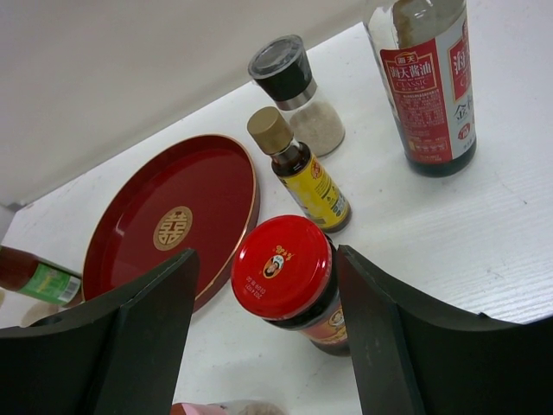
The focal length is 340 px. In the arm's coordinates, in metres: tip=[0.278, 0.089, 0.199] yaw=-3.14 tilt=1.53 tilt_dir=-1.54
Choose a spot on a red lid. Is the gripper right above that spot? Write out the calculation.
Red lid: at (282, 263)
Where the gripper would land: (315, 295)
Gap right in the picture ≈ -0.017 m
Gap up in the picture ≈ 0.023 m
Picture right, in the arm's axes = (cos(yaw), sin(yaw)) = (cos(-3.14), sin(-3.14)) = (-1.000, -0.002)
Picture up, in the arm's axes = (-sin(yaw), cos(yaw)) = (0.002, -1.000)
Move = gap right × picture right + gap up × picture up = -0.017 × (-1.000, -0.002) + 0.023 × (0.002, -1.000) = (0.017, -0.023) m
New position = tip + move = (0.278, 0.089) + (0.017, -0.023) = (0.295, 0.066) m
Length of the move = √(0.017² + (-0.023)²) = 0.029 m
Lined up (within 0.02 m)? 0.029 ≥ 0.02, so no
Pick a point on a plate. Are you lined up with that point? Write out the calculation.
Plate: at (193, 198)
Where the gripper would land: (315, 295)
Gap right in the picture ≈ -0.226 m
Gap up in the picture ≈ 0.241 m
Picture right, in the arm's axes = (cos(yaw), sin(yaw)) = (cos(-3.14), sin(-3.14)) = (-1.000, -0.002)
Picture up, in the arm's axes = (-sin(yaw), cos(yaw)) = (0.002, -1.000)
Move = gap right × picture right + gap up × picture up = -0.226 × (-1.000, -0.002) + 0.241 × (0.002, -1.000) = (0.226, -0.241) m
New position = tip + move = (0.278, 0.089) + (0.226, -0.241) = (0.504, -0.152) m
Length of the move = √(0.226² + (-0.241)²) = 0.330 m
Lined up (within 0.02 m)? 0.330 ≥ 0.02, so no
